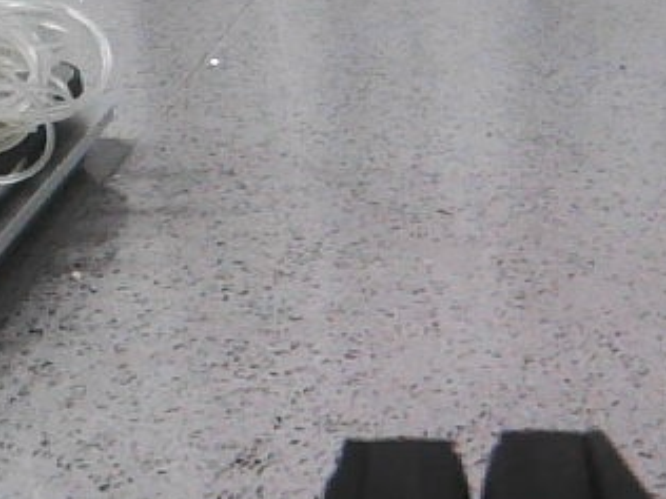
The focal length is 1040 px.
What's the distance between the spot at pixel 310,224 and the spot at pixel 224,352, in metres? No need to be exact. 0.08
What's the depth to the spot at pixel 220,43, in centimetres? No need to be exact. 53
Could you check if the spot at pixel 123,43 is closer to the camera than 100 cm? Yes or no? Yes
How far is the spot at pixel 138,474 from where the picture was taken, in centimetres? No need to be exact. 25
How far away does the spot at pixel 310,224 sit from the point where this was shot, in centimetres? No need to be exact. 35
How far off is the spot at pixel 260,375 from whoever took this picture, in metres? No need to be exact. 0.28
